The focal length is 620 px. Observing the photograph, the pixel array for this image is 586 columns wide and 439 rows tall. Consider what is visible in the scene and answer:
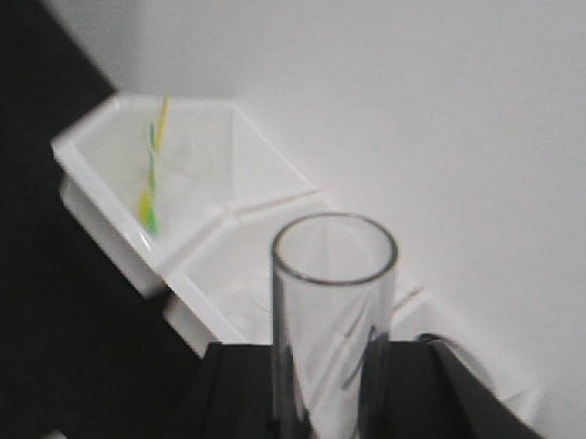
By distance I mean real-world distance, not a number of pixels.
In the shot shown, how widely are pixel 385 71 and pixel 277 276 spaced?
0.602 metres

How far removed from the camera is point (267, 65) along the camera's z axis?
73.6 centimetres

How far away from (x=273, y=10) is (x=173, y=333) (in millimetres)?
381

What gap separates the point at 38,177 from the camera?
0.700 meters

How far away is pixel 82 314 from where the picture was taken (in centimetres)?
58.3

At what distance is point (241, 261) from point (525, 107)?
325 millimetres

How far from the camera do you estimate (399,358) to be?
10.3cm

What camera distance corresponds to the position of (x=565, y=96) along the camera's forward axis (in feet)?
1.921

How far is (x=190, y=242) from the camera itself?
0.571 meters

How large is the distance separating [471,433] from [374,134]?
620 millimetres

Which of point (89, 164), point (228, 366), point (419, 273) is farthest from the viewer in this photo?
point (419, 273)

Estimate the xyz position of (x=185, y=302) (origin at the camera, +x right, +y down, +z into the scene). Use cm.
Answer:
(-9.6, 7.4, 55.6)

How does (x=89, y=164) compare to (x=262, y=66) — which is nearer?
(x=89, y=164)

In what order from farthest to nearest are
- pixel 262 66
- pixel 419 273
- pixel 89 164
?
pixel 262 66 → pixel 419 273 → pixel 89 164

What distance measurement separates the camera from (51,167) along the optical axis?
726 millimetres

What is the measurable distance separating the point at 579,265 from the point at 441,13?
0.289 meters

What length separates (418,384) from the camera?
9.7 centimetres

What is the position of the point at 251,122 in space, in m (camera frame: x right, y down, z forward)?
(-0.051, -0.118, 0.760)

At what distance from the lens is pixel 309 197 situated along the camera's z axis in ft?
2.418

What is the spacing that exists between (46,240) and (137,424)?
218 mm

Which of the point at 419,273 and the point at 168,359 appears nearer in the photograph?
the point at 168,359

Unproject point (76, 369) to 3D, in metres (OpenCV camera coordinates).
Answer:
(-0.182, 0.127, 0.534)
